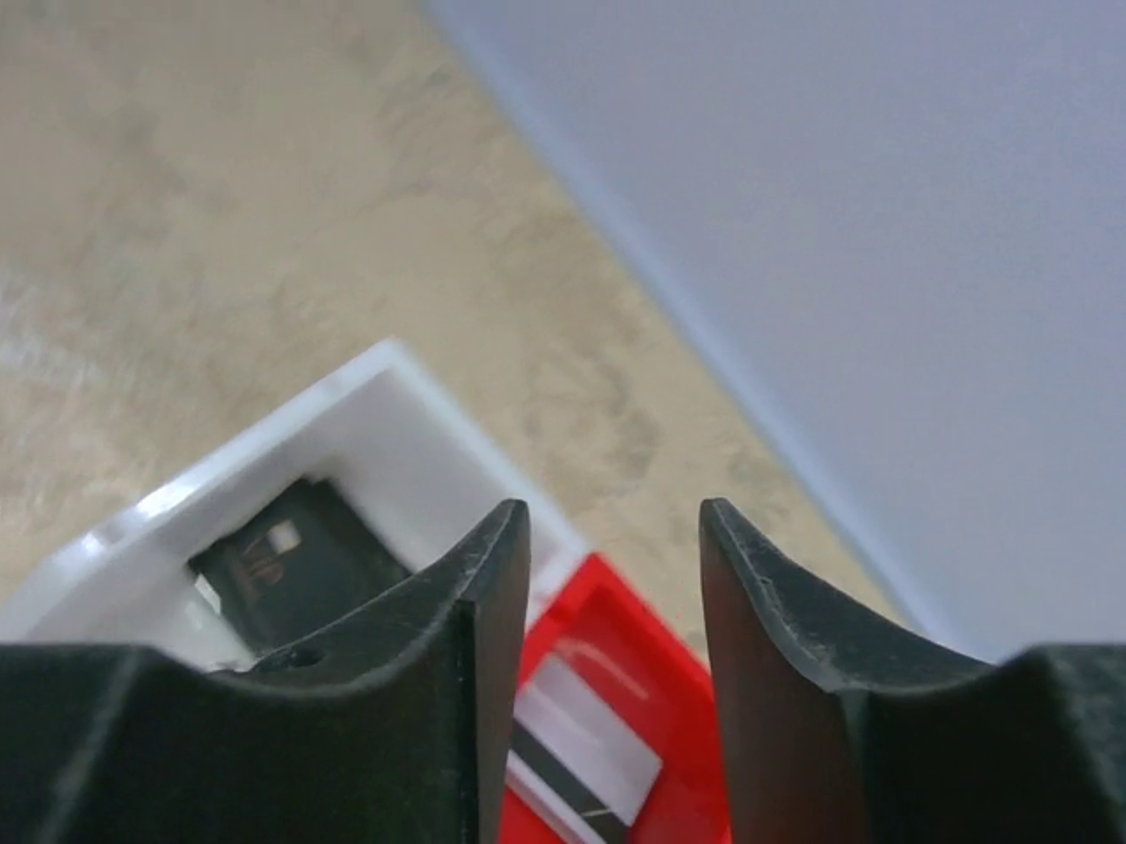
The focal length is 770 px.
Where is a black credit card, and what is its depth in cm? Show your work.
Location: (292, 565)
Opposite edges: (228, 621), (362, 521)
Apparent size = sqrt((362 - 228)^2 + (621 - 521)^2) = 167 px
True size: about 6.6 cm
Depth = focal length * true size / apparent size = 770 * 6.6 / 167 = 30.4 cm
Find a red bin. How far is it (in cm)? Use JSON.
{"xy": [644, 642], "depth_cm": 32.2}
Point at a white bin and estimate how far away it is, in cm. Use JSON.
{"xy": [354, 414], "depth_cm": 31.0}
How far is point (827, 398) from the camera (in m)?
0.55
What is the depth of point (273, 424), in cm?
26.1
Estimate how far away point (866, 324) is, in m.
0.50
